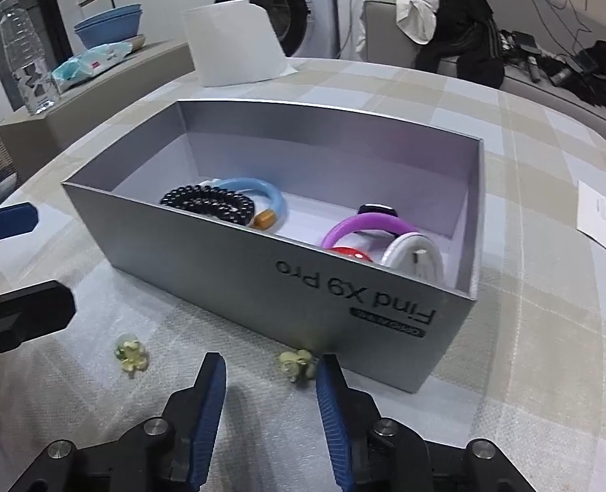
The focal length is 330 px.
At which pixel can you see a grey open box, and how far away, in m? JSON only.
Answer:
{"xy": [263, 276], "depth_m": 0.106}

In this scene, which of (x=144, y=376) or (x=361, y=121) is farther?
(x=361, y=121)

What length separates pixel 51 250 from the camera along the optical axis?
192mm

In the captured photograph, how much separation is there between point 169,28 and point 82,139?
1.536 m

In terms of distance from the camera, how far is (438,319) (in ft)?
0.270

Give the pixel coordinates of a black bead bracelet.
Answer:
[209,207]

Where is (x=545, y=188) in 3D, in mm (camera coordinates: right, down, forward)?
(197, -51, 214)

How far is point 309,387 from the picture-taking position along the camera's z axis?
0.122m

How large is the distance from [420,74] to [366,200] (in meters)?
0.346

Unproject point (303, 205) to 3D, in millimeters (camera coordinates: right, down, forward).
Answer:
(1, -25, 199)

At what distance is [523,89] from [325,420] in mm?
1101

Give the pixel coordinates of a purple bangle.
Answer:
(365, 226)

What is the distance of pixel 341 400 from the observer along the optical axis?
88 millimetres

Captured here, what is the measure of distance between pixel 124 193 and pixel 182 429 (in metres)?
0.148

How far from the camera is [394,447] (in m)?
0.067

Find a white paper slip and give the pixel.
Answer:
(602, 217)

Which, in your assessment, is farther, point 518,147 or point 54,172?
point 54,172

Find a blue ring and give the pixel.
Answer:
(263, 195)

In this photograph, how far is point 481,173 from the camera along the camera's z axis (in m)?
0.111

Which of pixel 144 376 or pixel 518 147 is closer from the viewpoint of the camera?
pixel 144 376

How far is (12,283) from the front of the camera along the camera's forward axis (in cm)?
17.1

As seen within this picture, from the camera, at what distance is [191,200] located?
0.175m
